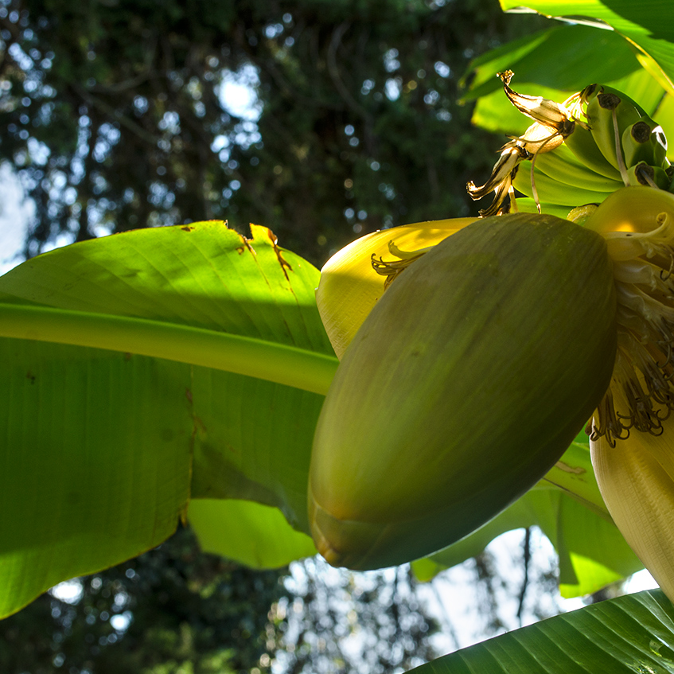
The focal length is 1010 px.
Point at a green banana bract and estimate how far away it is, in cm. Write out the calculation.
Location: (461, 388)
Endpoints: (327, 560), (584, 229)
Apparent size = sqrt((584 - 327)^2 + (560 - 229)^2) = 419 px
True size ≈ 19.2 cm
Depth = focal length * true size / apparent size = 1010 * 19.2 / 419 = 46.3 cm
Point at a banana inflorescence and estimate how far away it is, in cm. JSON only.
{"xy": [574, 361], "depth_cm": 47.1}
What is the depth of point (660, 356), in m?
0.549
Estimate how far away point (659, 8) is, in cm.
79.2
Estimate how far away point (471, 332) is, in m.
0.456
